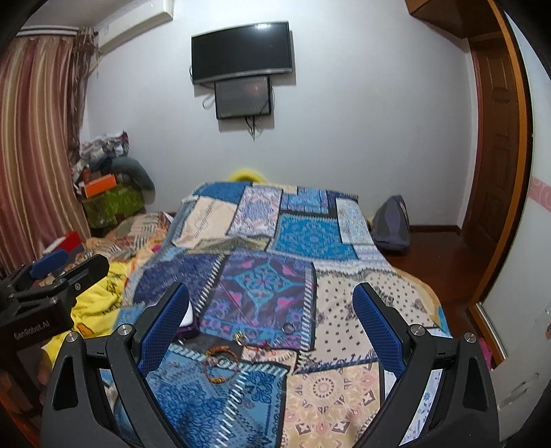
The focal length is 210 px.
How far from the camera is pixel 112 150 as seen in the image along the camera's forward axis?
1321 mm

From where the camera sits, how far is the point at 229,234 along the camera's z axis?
72.2 centimetres

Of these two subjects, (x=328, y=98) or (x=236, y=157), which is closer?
(x=328, y=98)

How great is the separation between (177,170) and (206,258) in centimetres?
140.1

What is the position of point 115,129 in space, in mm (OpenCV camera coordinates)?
(-1429, -926, 1455)

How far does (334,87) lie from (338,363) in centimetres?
157.1

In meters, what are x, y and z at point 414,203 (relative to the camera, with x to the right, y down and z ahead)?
(1.277, -0.210, 1.531)

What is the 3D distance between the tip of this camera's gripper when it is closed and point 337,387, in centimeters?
20.5

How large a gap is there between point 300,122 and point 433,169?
3.959 ft

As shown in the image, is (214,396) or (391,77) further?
(391,77)

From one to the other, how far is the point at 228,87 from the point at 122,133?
1.020 meters

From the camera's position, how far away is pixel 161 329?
8.1cm

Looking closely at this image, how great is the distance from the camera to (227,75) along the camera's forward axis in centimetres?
118.1

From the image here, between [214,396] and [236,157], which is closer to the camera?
[214,396]

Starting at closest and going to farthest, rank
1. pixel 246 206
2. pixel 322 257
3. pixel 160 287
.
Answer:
pixel 160 287, pixel 322 257, pixel 246 206

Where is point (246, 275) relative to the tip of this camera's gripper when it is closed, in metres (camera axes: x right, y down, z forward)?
(-0.046, 0.060, 0.297)

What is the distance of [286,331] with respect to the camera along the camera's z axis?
0.336m

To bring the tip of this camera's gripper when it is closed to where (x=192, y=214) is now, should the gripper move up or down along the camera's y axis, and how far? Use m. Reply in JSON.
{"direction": "up", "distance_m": 0.086}

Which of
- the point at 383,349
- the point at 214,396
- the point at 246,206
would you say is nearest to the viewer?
the point at 383,349

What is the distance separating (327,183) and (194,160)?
106.0 cm

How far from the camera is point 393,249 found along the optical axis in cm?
132.9

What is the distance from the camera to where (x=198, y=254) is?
19.56 inches

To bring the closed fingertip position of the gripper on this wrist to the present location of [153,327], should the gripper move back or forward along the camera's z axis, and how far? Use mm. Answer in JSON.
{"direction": "back", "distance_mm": 53}

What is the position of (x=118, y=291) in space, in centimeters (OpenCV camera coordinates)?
(-44.9, 19.1, 50.5)

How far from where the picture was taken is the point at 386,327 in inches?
3.04

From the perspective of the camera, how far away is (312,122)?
1.359 meters

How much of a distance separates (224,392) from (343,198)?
82.1 cm
